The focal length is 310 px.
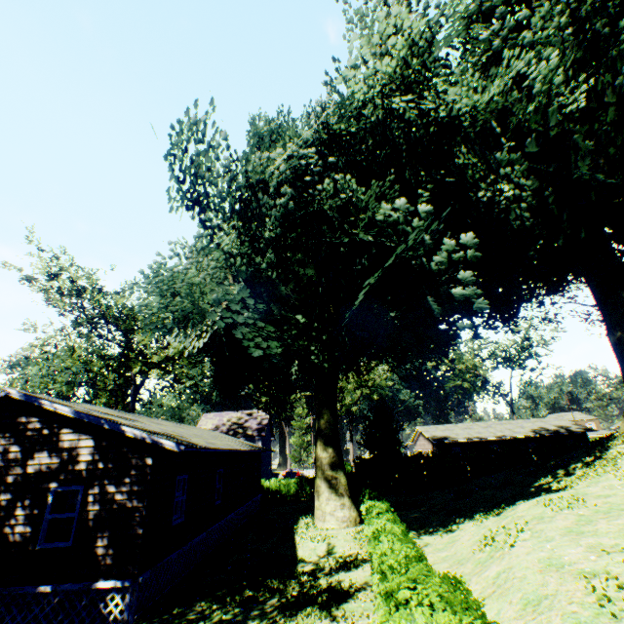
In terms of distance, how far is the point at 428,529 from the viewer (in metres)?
15.6

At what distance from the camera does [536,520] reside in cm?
991

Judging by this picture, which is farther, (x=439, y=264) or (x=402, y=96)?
(x=402, y=96)

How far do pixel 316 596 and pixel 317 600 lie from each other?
13cm

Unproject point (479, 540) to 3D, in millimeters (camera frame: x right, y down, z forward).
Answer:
(5518, 7546, 10297)

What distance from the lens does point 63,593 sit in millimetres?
8914

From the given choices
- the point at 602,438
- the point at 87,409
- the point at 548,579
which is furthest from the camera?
the point at 602,438

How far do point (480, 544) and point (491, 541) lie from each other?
0.45 meters

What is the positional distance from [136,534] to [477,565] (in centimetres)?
1008

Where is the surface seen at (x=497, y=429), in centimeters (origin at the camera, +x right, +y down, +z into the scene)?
(2586, 1636, 4344)

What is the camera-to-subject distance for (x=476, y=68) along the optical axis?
1961cm

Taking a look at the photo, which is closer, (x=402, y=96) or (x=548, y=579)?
(x=548, y=579)

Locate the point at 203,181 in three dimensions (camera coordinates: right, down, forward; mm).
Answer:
(-3944, -4723, 11320)

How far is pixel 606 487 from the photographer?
1156 cm

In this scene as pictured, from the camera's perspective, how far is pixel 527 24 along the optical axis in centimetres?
1906

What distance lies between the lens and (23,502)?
9.80m

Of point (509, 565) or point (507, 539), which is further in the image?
point (507, 539)

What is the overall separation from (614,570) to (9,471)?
16.7 meters

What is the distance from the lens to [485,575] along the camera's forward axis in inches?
325

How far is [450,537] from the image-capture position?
1304 centimetres

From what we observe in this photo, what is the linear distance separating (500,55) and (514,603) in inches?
994

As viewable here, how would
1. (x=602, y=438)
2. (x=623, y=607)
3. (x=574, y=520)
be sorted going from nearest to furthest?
(x=623, y=607), (x=574, y=520), (x=602, y=438)

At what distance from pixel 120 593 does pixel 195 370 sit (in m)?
75.4
